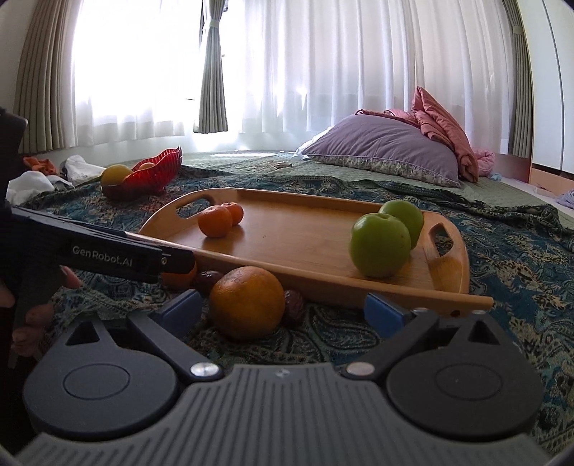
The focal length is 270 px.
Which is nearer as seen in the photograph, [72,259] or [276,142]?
[72,259]

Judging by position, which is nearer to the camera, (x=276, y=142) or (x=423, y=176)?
(x=423, y=176)

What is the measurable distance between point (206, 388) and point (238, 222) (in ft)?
0.983

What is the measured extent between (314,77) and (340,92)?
0.693ft

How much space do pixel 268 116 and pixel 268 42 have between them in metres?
0.565

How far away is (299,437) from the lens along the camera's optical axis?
0.037m

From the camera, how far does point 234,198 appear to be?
0.458 metres

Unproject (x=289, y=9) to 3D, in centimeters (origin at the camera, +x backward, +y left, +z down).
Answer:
(-142.8, -3.7, -156.0)

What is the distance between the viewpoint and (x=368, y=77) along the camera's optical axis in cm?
146.1

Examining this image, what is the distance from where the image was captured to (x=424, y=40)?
48.49 inches

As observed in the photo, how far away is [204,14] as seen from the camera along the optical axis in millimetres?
1485

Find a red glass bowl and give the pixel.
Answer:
(158, 172)

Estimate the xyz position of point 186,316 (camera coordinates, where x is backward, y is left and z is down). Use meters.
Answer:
(-0.110, 0.044, 0.039)

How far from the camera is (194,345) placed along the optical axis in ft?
0.505

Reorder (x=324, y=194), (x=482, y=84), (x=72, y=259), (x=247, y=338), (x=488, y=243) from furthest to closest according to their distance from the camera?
1. (x=482, y=84)
2. (x=324, y=194)
3. (x=488, y=243)
4. (x=247, y=338)
5. (x=72, y=259)

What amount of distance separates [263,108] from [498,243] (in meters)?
1.750

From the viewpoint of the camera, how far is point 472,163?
2.833 feet

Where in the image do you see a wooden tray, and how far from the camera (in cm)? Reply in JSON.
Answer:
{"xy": [323, 211], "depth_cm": 41.3}

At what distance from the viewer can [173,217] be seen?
0.330 meters
